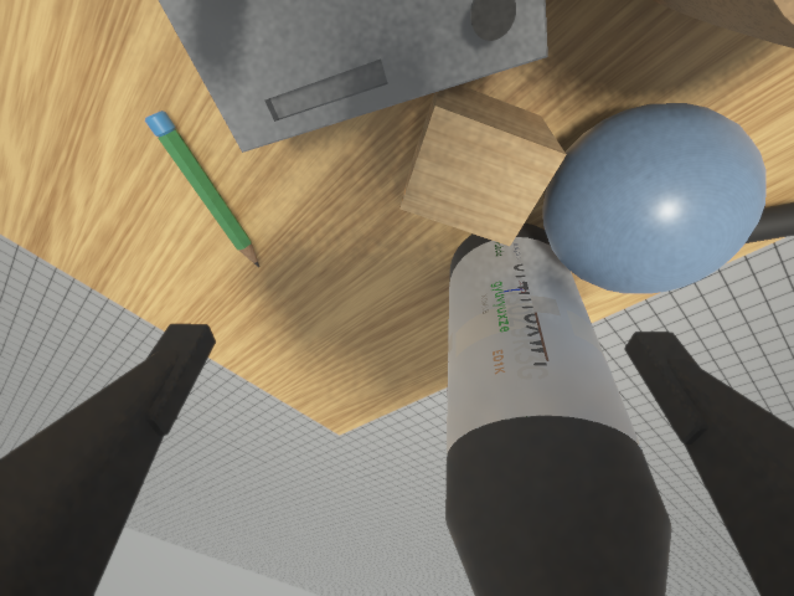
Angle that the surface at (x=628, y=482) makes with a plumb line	1 degree
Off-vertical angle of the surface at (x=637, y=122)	8 degrees
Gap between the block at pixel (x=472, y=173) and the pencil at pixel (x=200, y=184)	0.098 m
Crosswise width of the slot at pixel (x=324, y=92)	0.006 m
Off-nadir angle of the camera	41 degrees
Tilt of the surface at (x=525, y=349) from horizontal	90 degrees
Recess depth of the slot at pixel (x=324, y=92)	0.004 m
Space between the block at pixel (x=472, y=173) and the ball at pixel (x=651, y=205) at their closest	0.006 m
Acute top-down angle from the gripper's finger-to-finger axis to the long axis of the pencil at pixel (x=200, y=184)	70 degrees
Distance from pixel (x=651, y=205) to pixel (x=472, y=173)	0.054 m
